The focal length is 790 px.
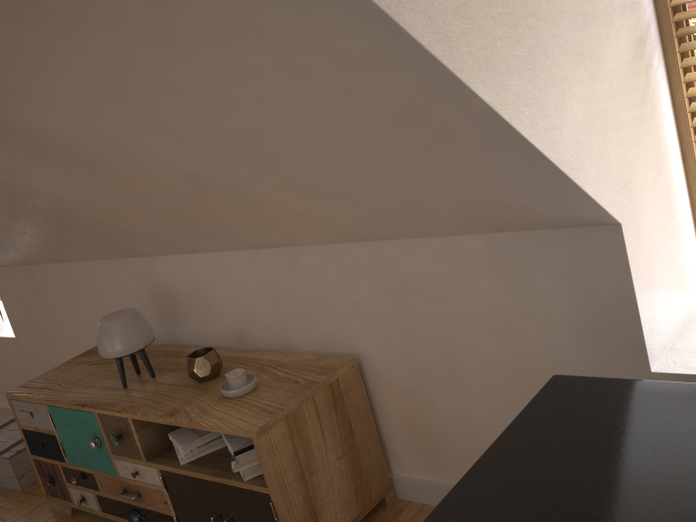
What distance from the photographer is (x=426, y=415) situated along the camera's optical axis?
298cm

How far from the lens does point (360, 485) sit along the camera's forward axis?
10.0 feet

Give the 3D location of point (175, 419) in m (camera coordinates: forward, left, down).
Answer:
(2.94, 0.63, 0.58)

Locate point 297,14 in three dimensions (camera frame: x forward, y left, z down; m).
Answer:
(1.51, 0.10, -0.47)

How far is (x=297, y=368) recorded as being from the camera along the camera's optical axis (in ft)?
10.2

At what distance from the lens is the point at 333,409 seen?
116 inches

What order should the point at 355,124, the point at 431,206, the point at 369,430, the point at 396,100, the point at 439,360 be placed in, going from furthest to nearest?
the point at 369,430 > the point at 439,360 > the point at 431,206 > the point at 355,124 > the point at 396,100

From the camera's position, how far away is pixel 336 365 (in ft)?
9.89

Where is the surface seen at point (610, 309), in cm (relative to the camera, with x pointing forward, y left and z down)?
(236, -78, 14)

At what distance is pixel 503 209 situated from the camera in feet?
7.56

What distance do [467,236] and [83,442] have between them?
6.48ft

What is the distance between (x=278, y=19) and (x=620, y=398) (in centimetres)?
104

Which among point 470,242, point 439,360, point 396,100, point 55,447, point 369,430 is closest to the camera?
point 396,100

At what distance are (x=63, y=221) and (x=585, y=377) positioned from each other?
7.90ft

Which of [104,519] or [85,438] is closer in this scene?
[85,438]

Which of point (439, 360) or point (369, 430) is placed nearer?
point (439, 360)

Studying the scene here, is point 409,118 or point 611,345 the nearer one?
point 409,118

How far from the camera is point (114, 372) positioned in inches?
145

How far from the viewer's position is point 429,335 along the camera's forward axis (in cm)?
283

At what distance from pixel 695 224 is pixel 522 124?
1.21 m

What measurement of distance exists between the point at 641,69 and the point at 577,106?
508 mm

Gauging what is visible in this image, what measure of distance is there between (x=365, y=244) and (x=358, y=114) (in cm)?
103

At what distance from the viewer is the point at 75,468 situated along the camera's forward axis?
3.62 m
